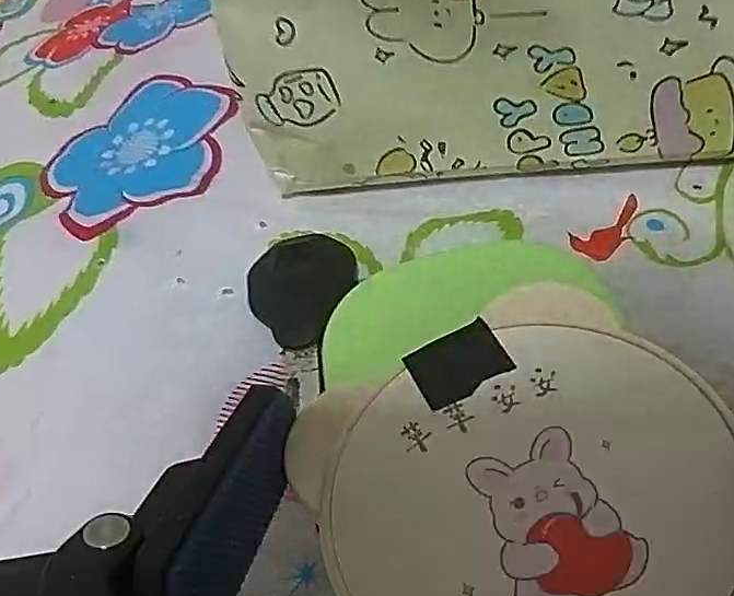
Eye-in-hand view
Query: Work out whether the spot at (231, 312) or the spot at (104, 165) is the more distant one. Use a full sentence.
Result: Out of the spot at (231, 312) and the spot at (104, 165), the one further from the camera is the spot at (104, 165).
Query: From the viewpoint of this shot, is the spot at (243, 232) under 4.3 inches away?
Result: Nope.
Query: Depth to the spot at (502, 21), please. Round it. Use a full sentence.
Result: The z-distance from the camera to the spot at (502, 21) is 6 inches.
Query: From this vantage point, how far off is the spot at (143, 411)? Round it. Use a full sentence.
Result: The camera sees the spot at (143, 411) at a depth of 7 inches.
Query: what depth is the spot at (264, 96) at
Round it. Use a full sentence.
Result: Along the camera's viewing axis, the spot at (264, 96) is 7 inches out.
